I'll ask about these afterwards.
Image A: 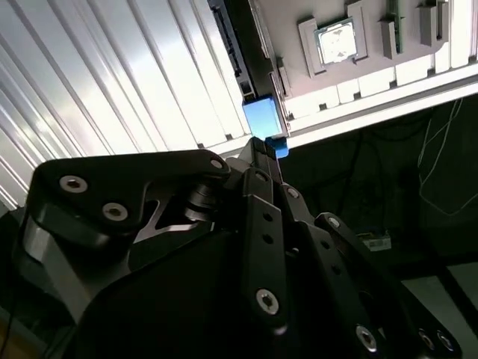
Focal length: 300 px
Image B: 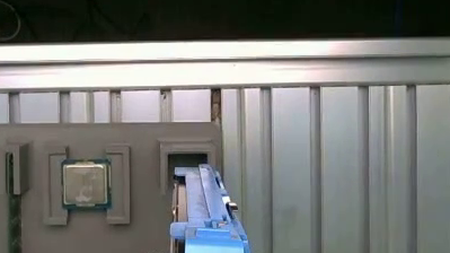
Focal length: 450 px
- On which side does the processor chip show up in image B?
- left
